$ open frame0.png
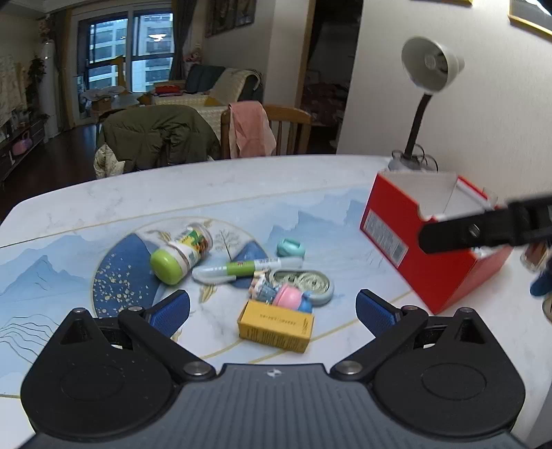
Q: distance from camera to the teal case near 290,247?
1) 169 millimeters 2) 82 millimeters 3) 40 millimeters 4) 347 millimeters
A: 4)
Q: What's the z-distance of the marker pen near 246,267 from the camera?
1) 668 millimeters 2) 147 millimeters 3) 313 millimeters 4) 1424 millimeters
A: 3)
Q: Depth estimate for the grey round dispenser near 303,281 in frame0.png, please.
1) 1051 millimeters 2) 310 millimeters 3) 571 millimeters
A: 2)
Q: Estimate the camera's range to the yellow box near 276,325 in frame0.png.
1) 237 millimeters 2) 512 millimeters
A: 1)
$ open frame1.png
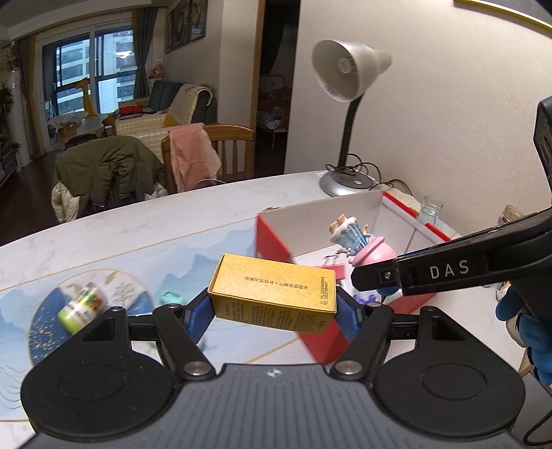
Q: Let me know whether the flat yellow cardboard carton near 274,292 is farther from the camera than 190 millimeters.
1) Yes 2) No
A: 2)
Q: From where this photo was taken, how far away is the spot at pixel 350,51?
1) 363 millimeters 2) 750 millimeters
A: 1)
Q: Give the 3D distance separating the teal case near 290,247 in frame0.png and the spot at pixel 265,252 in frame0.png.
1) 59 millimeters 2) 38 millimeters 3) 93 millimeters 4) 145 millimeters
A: 2)
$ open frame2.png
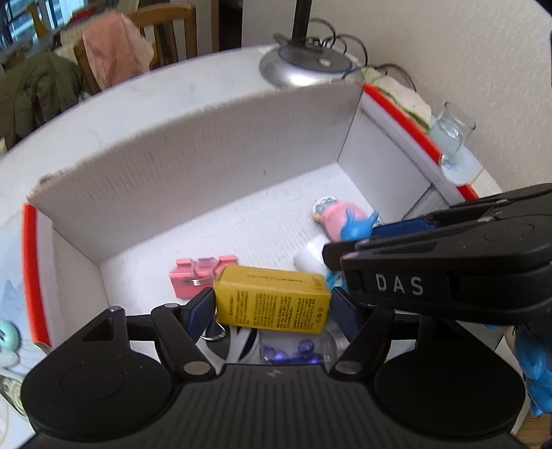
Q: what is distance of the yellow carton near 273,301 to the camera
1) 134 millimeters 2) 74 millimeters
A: 1)
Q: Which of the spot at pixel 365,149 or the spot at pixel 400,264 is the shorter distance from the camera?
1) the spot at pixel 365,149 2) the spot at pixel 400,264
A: 2)
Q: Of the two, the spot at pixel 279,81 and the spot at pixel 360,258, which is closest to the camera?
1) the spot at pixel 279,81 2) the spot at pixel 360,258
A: 2)
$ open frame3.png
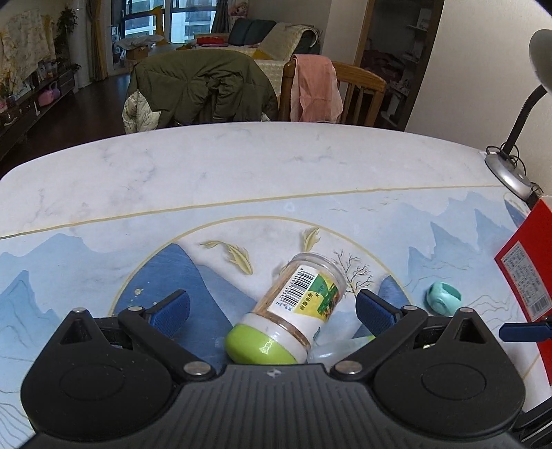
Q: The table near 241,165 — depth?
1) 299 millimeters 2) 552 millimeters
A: 1)
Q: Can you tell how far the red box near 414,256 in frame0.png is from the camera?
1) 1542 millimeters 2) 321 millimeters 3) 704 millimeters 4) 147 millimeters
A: 2)
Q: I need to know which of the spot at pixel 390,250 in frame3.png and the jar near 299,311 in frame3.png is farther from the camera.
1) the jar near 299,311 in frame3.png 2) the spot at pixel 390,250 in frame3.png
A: 2)
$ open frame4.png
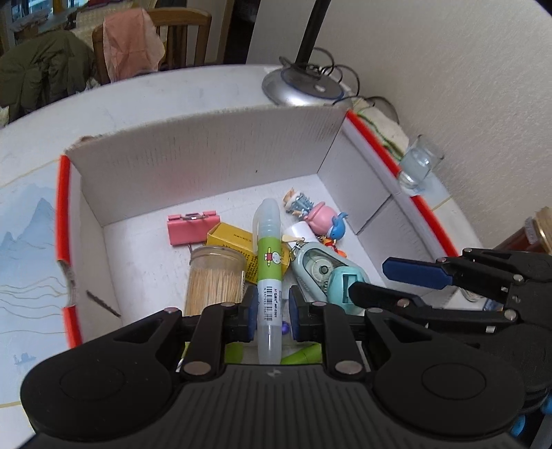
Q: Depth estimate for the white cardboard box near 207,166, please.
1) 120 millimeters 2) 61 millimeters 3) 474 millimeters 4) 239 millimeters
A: 4)
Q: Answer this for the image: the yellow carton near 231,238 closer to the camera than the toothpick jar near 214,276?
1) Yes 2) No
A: 2)
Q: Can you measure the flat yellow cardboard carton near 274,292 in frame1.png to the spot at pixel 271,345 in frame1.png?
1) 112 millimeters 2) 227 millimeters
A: 2)
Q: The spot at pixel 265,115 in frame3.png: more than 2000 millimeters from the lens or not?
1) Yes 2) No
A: 2)
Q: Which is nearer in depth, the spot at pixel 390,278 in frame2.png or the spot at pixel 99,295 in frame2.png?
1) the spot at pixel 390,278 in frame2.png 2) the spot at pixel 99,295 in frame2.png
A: 1)
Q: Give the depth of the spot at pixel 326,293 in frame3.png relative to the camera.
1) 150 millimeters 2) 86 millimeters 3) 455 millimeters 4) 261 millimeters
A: 1)
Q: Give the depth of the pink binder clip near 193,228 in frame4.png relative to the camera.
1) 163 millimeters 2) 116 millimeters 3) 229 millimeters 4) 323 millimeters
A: 3)
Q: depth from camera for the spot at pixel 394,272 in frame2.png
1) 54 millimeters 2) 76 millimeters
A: 2)
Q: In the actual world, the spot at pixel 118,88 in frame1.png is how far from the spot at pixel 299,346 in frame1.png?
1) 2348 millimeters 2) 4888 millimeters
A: 2)
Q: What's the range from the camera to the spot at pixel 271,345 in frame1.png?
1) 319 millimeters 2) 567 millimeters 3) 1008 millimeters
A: 1)
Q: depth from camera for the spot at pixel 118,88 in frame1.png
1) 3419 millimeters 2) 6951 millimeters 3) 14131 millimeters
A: 1)
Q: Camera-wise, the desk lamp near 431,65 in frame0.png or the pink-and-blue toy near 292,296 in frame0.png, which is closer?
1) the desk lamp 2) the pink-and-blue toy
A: 2)
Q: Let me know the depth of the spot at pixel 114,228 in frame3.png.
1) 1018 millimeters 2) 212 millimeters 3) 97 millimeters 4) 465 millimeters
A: 2)
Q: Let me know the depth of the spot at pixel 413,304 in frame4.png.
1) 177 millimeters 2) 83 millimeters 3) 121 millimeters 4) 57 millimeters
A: 3)
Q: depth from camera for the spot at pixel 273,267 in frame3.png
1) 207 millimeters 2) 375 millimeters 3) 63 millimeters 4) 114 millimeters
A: 1)
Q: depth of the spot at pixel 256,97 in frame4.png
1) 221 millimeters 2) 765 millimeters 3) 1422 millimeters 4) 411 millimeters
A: 4)
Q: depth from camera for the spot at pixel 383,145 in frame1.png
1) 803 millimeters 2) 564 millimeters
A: 1)
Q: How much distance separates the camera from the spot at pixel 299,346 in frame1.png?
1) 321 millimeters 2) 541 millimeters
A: 1)
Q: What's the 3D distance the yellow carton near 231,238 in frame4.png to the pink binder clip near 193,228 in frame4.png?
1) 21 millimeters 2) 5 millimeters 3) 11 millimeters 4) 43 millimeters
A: 4)
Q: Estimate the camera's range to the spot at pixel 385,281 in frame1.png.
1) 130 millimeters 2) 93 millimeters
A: 1)
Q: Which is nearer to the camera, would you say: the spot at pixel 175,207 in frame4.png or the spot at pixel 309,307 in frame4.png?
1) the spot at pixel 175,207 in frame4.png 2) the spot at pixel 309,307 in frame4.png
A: 2)
